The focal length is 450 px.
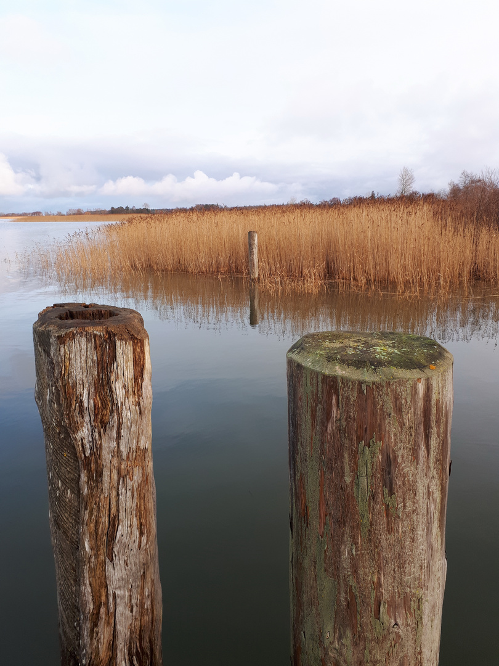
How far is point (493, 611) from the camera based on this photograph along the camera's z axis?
6.64 ft

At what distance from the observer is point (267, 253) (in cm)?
987

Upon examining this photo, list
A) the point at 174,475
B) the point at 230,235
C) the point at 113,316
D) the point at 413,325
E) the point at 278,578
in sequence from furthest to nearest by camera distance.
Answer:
the point at 230,235 → the point at 413,325 → the point at 174,475 → the point at 278,578 → the point at 113,316

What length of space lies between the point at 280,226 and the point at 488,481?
7.65 meters

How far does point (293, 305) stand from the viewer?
7.70m

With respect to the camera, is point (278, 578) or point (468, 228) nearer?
point (278, 578)

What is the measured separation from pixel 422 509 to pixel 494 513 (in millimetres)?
1972

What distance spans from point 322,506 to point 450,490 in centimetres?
214

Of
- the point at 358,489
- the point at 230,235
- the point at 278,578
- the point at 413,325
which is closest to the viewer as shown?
the point at 358,489

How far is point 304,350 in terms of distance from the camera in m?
1.14

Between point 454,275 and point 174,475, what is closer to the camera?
point 174,475

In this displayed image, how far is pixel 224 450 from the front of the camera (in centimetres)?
335

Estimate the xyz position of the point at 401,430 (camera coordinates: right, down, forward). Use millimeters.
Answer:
(335, 213, 997)

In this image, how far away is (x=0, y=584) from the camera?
2217 mm

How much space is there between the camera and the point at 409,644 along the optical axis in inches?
43.1

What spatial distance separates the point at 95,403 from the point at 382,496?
836mm

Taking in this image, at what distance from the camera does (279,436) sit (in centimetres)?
349

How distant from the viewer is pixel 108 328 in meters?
1.34

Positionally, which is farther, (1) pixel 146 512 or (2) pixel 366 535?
(1) pixel 146 512

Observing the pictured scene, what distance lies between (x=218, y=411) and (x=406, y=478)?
2.98 meters

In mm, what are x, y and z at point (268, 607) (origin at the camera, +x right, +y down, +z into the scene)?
(87, 1268, 2102)

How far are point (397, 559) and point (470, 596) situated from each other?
1.44 meters

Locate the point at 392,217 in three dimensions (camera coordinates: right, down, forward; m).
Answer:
(2.78, -2.24, 8.84)
